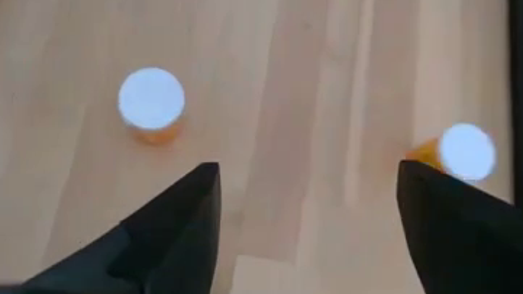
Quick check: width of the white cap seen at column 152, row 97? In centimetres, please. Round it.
4 cm, roughly.

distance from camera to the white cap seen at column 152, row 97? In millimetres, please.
Around 326 mm.

